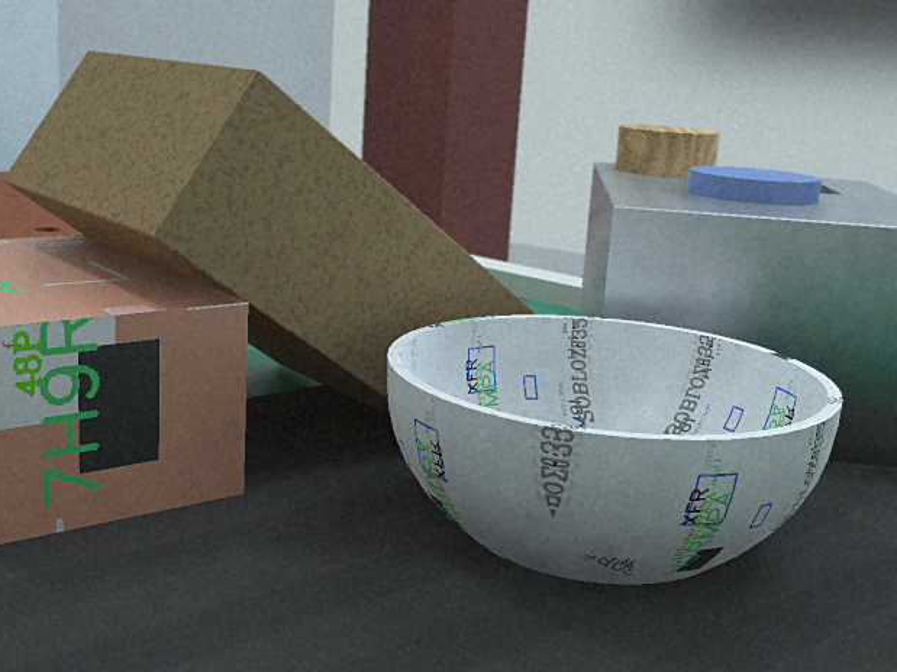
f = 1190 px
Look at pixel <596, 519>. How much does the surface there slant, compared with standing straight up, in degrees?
About 23°
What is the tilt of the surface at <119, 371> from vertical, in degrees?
About 0°
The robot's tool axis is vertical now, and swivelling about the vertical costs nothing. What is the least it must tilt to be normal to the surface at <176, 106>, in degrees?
About 55°
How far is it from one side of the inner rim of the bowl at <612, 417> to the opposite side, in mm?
About 107 mm
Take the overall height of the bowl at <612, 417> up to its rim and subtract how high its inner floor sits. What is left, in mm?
About 36 mm
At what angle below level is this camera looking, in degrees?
About 14°
